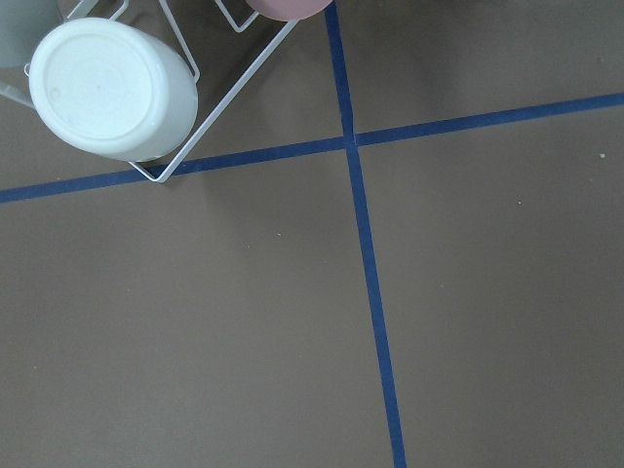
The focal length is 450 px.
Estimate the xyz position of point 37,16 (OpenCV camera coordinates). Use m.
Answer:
(-0.156, -0.125, 0.255)

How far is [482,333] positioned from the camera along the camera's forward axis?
1.199 feet

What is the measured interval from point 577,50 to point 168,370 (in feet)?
1.351

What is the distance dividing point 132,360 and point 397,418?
0.218 metres

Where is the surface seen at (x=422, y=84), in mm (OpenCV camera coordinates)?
(86, -119, 355)

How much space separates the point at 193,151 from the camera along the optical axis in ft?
1.160

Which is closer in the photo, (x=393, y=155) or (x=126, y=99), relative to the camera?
(x=126, y=99)

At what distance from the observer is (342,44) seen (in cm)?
35.2

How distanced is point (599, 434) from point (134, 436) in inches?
14.96

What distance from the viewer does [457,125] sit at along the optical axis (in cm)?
35.7

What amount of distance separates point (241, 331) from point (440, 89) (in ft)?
0.810

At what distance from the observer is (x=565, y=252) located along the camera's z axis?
1.192 ft

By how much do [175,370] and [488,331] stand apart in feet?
0.830

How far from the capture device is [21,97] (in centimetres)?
26.0

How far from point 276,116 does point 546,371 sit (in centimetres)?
29.9

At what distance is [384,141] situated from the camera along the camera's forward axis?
356mm

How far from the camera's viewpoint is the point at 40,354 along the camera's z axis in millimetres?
359

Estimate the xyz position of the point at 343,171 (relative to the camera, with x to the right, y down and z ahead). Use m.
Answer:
(0.025, -0.052, 0.357)

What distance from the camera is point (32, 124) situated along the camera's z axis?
0.350 meters

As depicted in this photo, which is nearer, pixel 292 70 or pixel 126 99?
pixel 126 99
